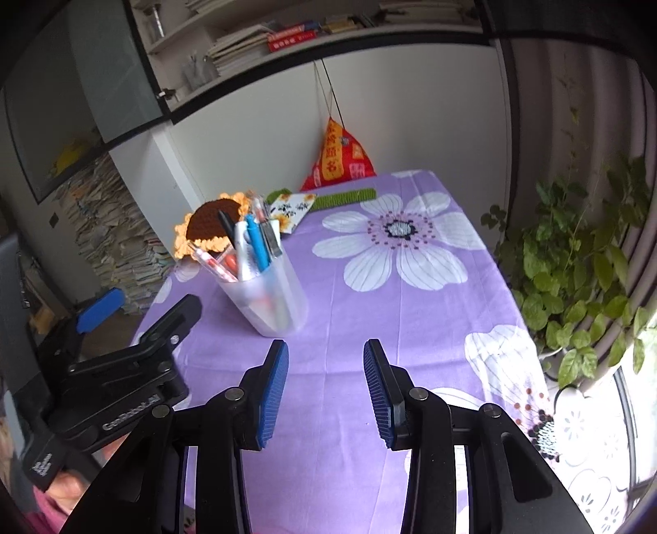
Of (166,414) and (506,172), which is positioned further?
(506,172)

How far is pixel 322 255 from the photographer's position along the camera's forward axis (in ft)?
1.205

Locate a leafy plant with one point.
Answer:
(583,263)

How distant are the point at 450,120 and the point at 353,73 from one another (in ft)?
1.001

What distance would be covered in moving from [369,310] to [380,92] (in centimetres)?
60.2

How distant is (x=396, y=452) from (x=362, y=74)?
0.754m

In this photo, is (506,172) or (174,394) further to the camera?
(506,172)

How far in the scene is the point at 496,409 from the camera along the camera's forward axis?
0.060 m

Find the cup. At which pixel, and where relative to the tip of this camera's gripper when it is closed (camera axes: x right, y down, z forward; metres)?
(267, 296), offset (-0.058, -0.022, 0.109)

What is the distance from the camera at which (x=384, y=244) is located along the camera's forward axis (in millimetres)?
346

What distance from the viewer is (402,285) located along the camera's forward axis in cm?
28.5

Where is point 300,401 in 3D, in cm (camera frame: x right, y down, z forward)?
(-2.4, 11.3, 21.8)

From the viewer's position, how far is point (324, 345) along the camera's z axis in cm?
25.7

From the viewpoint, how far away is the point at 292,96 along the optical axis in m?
0.548

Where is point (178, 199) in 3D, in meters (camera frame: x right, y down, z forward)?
(-0.496, -0.271, 0.711)

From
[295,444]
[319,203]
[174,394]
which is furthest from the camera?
[319,203]

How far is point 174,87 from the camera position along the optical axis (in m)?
0.544

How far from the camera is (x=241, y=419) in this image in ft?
0.224

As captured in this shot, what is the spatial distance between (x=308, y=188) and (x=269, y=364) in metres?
0.598
